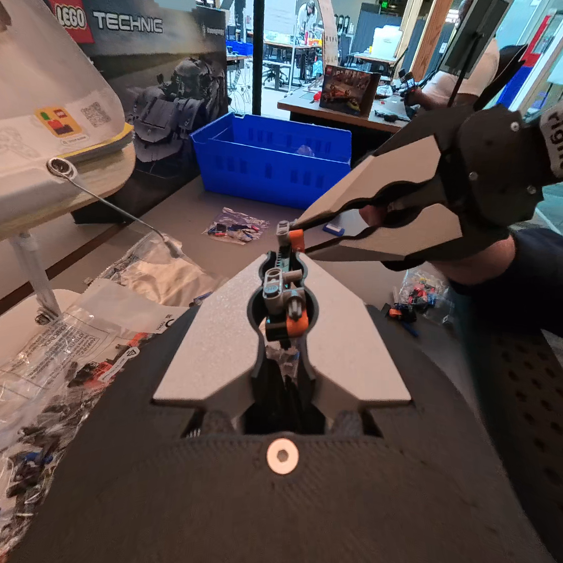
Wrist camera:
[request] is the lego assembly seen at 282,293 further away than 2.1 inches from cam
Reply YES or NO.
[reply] YES.
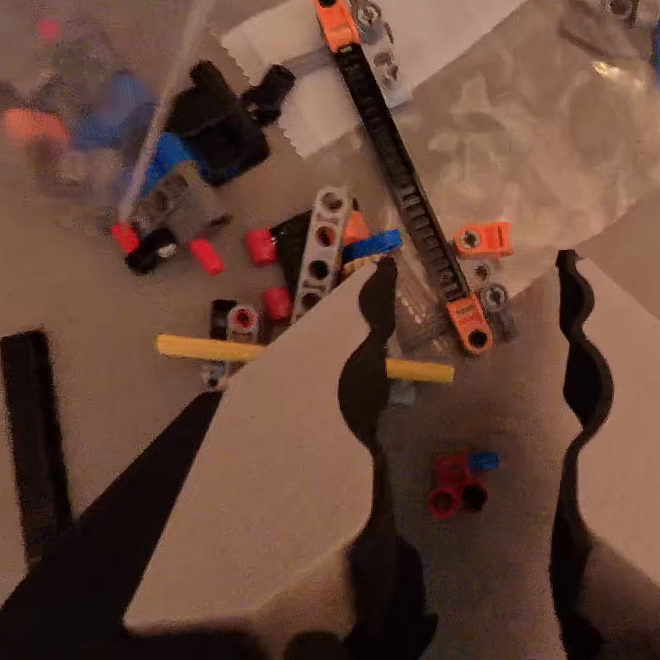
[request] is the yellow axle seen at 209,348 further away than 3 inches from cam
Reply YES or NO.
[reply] YES.
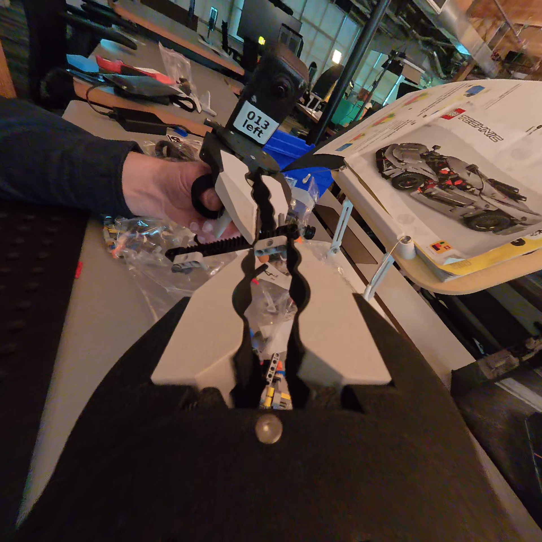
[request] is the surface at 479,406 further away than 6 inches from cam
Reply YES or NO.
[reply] YES.
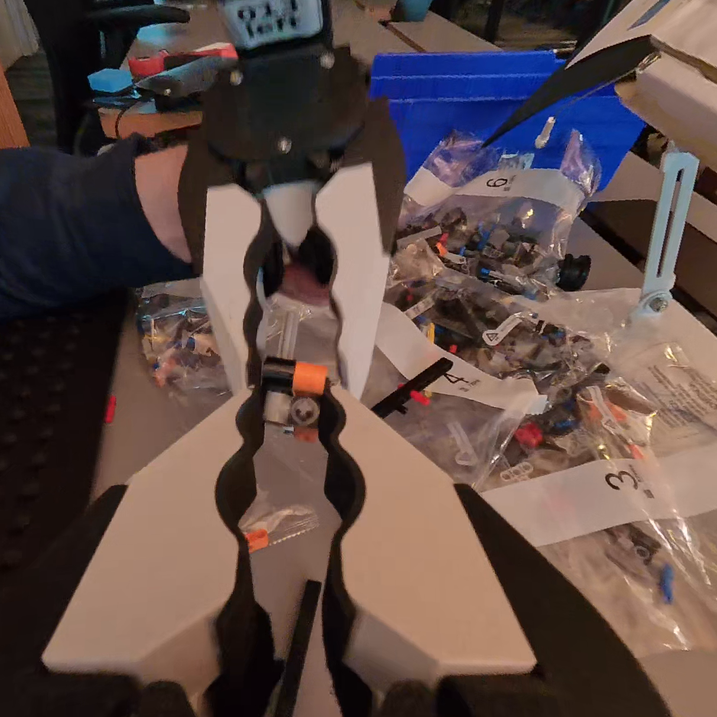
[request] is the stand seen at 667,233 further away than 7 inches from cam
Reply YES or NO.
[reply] YES.
